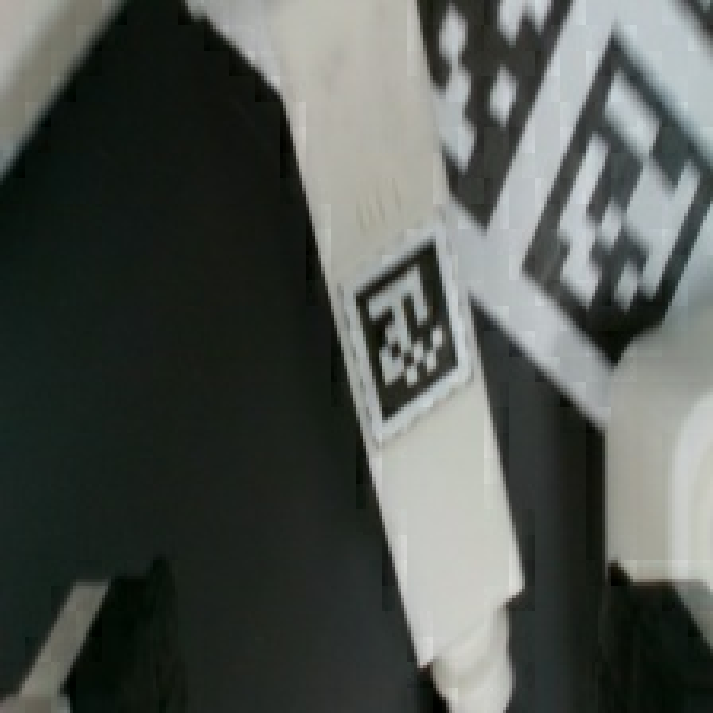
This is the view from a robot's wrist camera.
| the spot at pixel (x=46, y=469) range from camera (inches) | 5.5 |
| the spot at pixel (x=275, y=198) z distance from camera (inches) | 5.5 |
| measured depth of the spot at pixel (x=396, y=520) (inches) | 5.0 |
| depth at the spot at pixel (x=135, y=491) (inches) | 5.7 |
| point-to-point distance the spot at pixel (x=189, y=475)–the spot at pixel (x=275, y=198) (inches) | 2.1 |
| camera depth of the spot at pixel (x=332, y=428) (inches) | 6.0 |
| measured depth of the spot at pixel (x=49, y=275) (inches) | 5.2 |
